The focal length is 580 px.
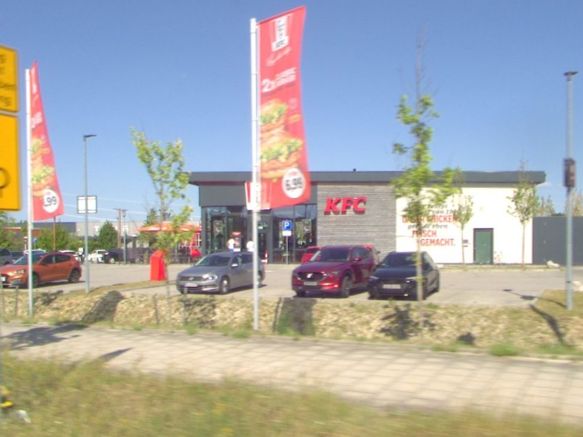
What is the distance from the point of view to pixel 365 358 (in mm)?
7480

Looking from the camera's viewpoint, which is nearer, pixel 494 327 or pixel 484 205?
pixel 494 327

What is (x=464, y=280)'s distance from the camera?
26.2 m

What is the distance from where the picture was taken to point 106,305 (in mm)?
20420

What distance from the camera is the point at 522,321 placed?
568 inches

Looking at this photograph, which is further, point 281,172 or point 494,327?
point 494,327

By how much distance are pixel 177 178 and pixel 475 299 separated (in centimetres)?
972

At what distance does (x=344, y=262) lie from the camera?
770 inches

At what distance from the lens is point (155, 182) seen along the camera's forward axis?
15731mm

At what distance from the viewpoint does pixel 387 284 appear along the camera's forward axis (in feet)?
57.5

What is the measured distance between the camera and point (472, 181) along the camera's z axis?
38.2 metres

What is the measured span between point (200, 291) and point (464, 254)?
2194 centimetres

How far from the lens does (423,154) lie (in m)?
12.3

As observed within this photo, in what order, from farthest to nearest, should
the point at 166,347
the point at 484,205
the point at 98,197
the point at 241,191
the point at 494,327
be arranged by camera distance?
the point at 241,191, the point at 484,205, the point at 98,197, the point at 494,327, the point at 166,347

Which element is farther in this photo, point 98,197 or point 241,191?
point 241,191

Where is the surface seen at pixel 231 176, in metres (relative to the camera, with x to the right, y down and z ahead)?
(-4.33, -2.83, 42.06)

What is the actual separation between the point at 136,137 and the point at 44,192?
301 cm

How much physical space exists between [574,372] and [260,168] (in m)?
8.15

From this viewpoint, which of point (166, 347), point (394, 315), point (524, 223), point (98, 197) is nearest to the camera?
point (166, 347)

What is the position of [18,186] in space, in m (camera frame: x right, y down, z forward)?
(-2.65, -0.30, 5.68)

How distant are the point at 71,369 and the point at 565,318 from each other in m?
12.0

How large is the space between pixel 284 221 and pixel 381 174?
724 centimetres

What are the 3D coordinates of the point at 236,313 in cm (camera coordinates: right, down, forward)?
(-170, 285, 1786)
